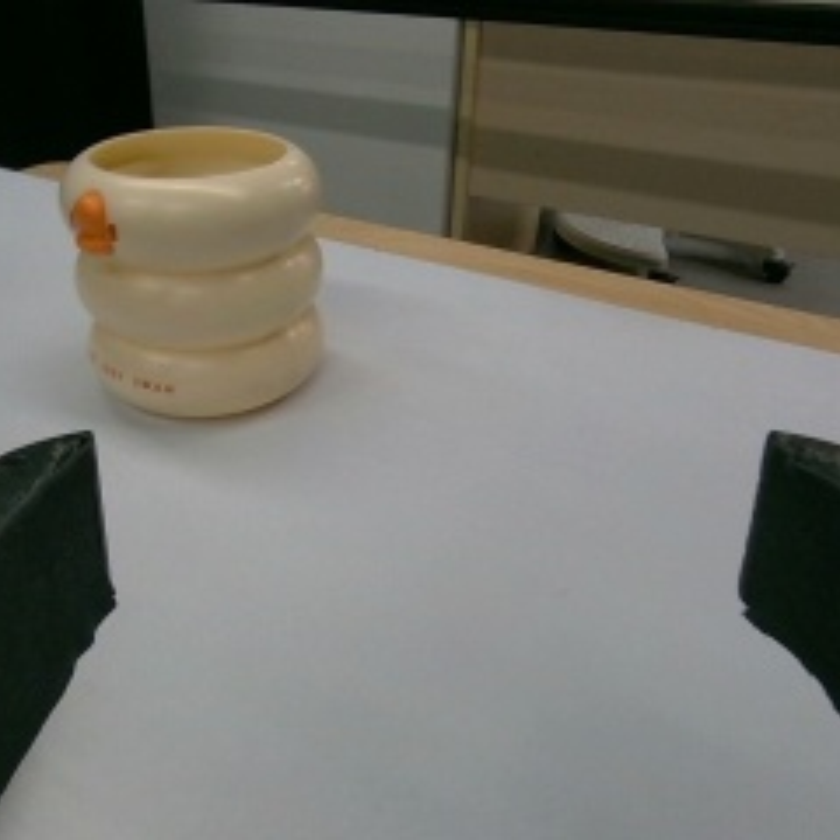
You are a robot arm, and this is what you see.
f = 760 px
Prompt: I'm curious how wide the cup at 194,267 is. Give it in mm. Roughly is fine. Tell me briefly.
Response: 96 millimeters, roughly.

